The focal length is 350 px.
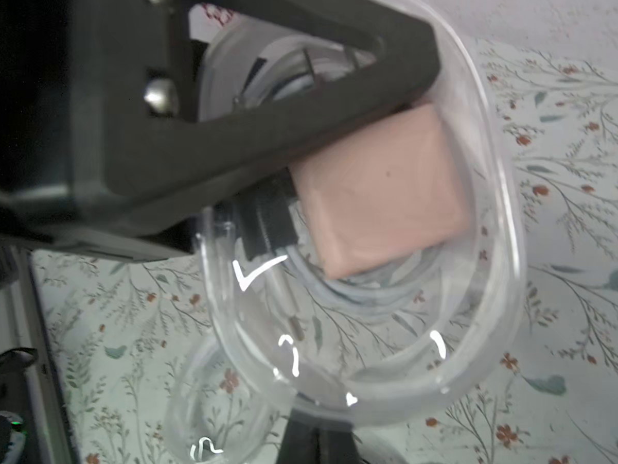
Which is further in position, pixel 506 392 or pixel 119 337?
pixel 119 337

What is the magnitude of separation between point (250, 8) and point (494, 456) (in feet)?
0.949

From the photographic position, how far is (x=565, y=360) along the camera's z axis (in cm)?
26.2

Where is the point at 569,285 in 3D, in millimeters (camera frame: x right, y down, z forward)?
(225, 42, 292)

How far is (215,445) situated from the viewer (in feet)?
0.950

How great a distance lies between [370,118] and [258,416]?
0.920 ft

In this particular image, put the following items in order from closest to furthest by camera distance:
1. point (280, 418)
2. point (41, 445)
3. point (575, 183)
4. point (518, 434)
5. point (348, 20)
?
point (348, 20), point (518, 434), point (280, 418), point (41, 445), point (575, 183)

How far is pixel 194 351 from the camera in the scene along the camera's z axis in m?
0.342

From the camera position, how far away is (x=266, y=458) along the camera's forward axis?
0.276 metres

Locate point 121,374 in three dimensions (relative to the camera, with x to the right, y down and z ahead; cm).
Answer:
(-18.3, 13.0, 34.9)

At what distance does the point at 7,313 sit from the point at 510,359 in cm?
55.6

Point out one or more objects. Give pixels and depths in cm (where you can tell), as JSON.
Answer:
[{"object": "coiled pale cable", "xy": [357, 290]}, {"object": "pink charger", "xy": [384, 194], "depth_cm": 7.7}]

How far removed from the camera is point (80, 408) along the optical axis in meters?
0.339

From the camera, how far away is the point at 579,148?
37.1cm

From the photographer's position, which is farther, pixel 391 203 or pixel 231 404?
pixel 231 404

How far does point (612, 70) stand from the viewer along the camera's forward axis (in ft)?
1.401

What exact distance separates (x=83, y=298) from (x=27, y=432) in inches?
5.35

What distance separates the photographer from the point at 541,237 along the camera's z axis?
32.3 cm
